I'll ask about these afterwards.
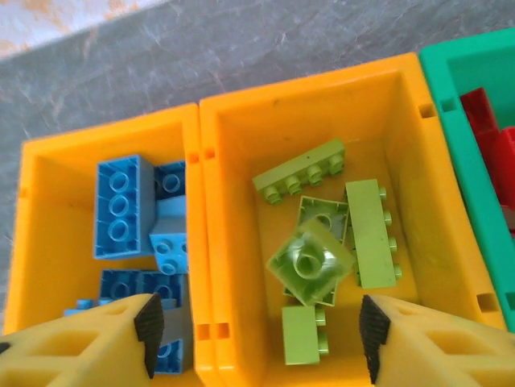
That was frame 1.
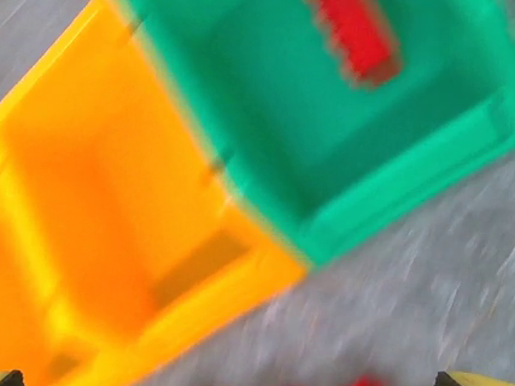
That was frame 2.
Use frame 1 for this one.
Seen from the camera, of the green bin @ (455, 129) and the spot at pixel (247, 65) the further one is the spot at pixel (247, 65).
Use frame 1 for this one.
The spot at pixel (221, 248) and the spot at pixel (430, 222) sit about 10.4 centimetres from each other.
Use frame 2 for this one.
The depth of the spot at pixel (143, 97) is 32.5 centimetres.
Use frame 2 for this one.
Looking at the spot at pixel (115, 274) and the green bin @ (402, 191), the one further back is the spot at pixel (115, 274).
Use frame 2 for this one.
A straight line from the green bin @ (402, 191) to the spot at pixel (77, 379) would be 21.9 centimetres long.
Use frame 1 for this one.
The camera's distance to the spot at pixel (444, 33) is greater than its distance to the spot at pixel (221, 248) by 8.9 centimetres.
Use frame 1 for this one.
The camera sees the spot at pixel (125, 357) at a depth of 6.9 centimetres.
